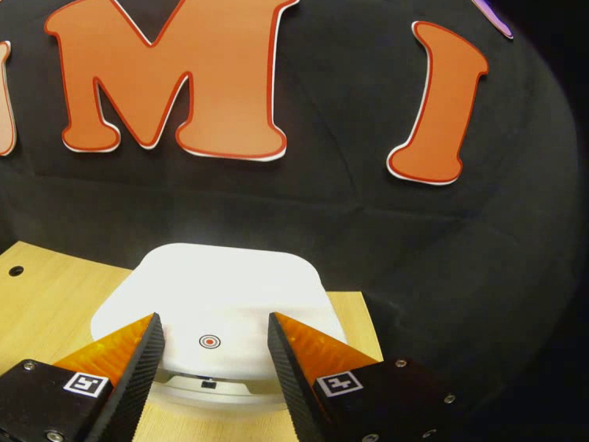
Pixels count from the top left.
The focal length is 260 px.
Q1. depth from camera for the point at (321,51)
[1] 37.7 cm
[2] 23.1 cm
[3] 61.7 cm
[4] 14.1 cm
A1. [2] 23.1 cm

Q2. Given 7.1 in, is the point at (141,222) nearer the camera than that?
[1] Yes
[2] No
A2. [2] No

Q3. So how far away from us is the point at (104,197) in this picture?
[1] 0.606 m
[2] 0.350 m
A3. [2] 0.350 m

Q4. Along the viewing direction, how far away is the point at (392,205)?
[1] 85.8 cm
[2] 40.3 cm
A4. [2] 40.3 cm

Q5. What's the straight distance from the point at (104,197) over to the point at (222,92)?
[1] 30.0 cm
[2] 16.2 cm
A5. [1] 30.0 cm

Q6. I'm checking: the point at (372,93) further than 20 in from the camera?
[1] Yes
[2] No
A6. [2] No

